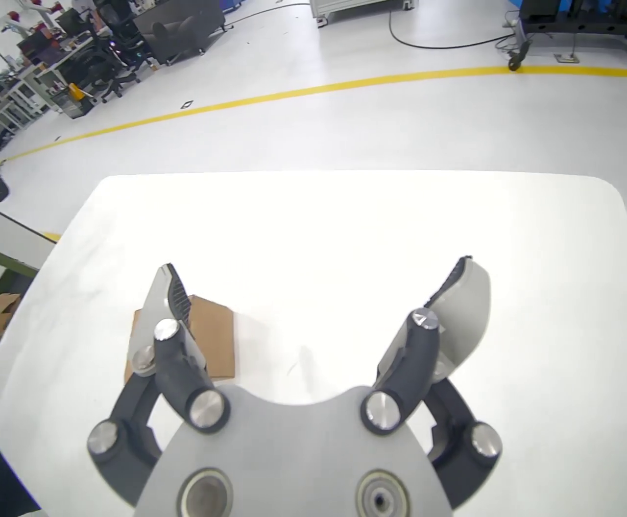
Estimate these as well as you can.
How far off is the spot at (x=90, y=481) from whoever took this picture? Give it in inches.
10.4in.
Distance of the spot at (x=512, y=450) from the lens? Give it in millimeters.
177mm.
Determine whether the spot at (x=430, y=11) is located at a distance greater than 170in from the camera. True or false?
False.
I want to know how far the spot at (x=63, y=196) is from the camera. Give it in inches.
79.8in.
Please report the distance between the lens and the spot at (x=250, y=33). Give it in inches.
107.6in.
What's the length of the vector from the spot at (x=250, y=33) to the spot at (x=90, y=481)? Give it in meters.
3.916m.
